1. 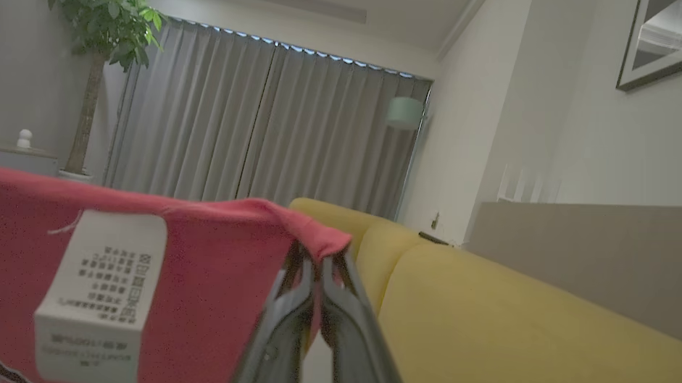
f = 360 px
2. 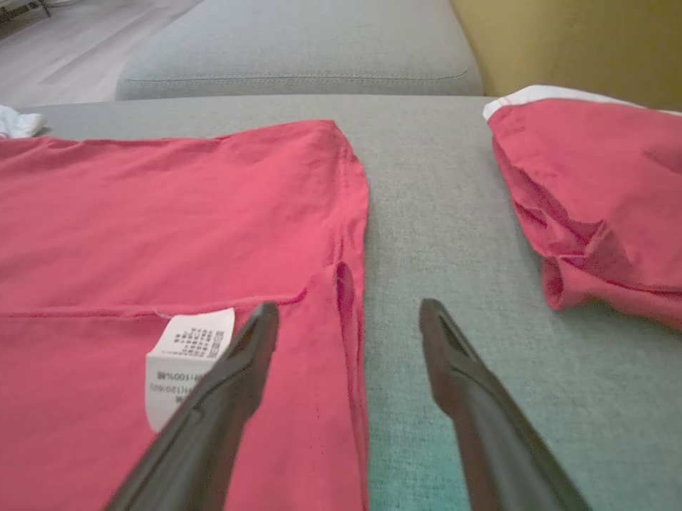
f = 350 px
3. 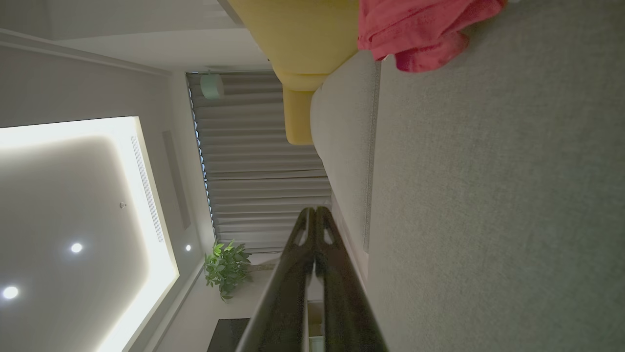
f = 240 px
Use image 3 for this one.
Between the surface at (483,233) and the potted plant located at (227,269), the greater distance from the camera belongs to the potted plant located at (227,269).
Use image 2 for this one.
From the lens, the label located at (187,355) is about 0.4 ft away.
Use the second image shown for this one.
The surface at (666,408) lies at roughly 0.4 ft from the camera.
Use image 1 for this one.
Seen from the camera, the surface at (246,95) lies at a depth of 11.4 ft.
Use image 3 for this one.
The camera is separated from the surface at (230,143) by 11.8 ft.
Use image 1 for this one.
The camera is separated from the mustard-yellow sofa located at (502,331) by 1.7 ft.
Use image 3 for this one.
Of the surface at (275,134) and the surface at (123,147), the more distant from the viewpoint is the surface at (275,134).
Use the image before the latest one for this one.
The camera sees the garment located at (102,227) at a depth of 0.6 ft.
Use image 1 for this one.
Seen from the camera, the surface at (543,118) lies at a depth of 5.1 ft.
